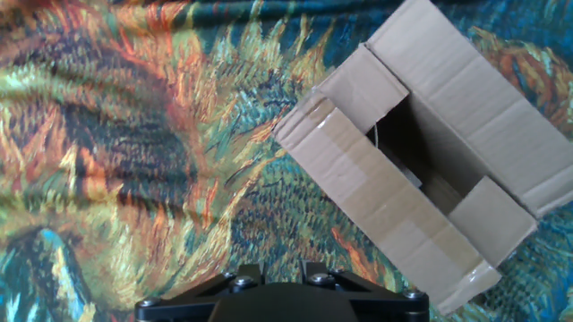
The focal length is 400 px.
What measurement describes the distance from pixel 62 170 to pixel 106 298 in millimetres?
159

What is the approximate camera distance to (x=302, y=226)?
47.2cm

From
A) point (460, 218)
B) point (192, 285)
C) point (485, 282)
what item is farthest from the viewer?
point (192, 285)

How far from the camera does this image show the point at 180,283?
0.473m

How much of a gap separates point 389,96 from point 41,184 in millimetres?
409

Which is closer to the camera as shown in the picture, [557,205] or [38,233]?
[557,205]

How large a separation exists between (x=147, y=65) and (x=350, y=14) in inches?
9.80

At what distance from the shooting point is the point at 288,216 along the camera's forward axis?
473 mm

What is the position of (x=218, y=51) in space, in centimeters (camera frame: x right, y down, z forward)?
(-8.4, -12.7, 48.5)

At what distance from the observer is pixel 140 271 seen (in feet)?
1.559

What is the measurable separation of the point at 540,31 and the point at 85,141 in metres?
0.551

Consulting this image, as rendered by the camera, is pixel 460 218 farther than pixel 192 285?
No

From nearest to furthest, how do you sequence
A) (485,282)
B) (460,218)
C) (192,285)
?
(485,282) → (460,218) → (192,285)

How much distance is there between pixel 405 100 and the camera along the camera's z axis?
1.185 ft

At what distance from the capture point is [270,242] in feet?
1.551

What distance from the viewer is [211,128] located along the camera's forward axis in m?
0.481

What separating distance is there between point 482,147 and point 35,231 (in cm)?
49.1

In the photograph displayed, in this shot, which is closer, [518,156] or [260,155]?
[518,156]

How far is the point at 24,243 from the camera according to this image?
1.580 ft

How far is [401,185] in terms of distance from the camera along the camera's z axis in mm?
322

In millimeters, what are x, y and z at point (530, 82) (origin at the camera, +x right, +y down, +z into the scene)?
(281, -87, 474)

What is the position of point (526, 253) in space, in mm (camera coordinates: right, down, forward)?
(270, 109, 462)

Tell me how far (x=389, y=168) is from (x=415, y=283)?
9.5 centimetres
